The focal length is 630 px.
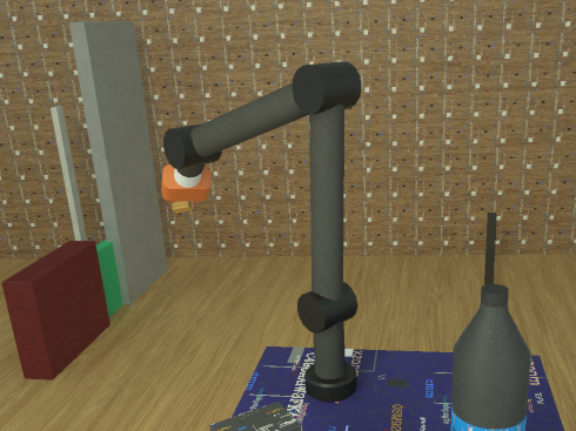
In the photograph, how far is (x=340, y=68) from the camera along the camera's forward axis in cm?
90.5

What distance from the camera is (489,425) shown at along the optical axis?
2.280 ft

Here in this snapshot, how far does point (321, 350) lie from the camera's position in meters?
1.04

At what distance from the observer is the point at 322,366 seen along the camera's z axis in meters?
1.05

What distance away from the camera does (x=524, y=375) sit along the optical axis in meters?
0.69

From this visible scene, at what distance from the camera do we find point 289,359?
1.19 m
